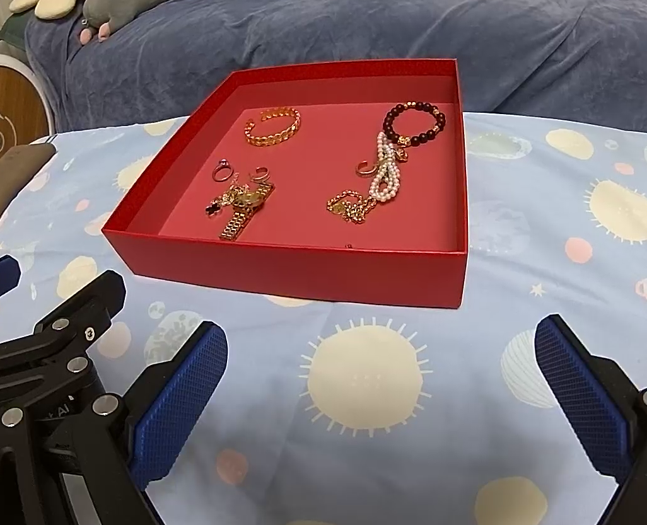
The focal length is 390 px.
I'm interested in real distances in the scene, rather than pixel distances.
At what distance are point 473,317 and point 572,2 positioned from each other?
0.801m

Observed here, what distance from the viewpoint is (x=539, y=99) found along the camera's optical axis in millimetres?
628

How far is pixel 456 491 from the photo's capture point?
0.153 meters

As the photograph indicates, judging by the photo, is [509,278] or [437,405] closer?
[437,405]

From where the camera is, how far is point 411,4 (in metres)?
0.624

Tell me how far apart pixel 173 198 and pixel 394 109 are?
8.66 inches

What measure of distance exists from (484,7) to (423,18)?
12.7 centimetres

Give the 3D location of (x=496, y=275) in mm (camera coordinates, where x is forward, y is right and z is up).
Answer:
(220, 104, -10)

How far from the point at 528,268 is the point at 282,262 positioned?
0.486ft

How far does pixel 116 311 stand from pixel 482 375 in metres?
0.178

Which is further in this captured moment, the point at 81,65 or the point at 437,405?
the point at 81,65

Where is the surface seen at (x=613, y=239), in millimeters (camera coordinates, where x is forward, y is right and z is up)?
(214, 199, 9)

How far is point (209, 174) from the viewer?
342 mm

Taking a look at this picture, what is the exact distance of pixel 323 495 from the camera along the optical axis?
164 mm

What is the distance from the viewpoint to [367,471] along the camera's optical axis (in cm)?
16.8

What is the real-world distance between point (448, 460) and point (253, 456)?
97 mm

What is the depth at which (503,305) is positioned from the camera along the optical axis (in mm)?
207

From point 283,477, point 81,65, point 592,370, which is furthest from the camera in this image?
point 81,65

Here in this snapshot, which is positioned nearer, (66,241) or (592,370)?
(592,370)

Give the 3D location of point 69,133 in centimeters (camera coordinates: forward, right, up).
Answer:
(49.1, -40.9, 18.0)

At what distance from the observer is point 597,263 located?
206mm

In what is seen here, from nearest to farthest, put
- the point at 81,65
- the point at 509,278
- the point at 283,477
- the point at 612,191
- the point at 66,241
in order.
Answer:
the point at 283,477 < the point at 509,278 < the point at 612,191 < the point at 66,241 < the point at 81,65

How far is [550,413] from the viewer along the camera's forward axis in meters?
0.163
